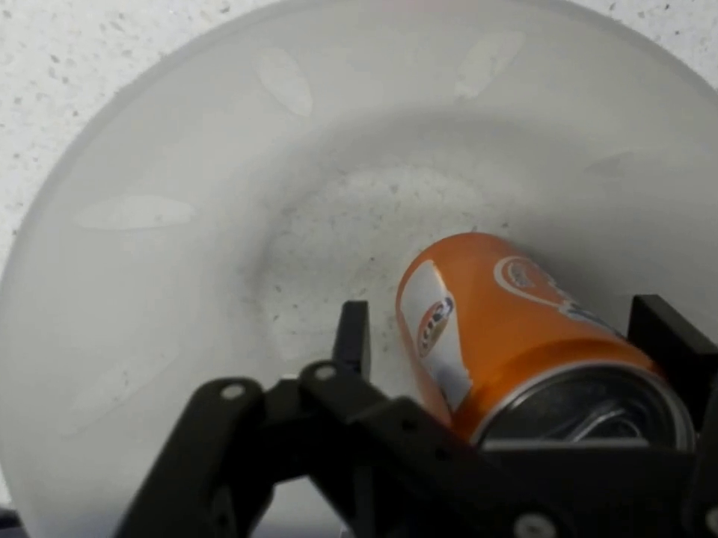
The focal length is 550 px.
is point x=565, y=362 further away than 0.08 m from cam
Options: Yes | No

Yes

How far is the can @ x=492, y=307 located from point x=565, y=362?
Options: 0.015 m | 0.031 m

0.031 m

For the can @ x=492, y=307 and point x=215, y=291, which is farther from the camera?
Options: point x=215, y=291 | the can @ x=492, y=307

point x=215, y=291

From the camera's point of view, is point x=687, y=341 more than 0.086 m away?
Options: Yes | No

Yes

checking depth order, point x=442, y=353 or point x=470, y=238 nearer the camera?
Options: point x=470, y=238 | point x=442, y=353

point x=442, y=353

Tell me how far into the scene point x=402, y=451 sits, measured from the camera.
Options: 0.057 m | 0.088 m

0.088 m

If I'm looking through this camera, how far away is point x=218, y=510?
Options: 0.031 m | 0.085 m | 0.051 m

0.085 m

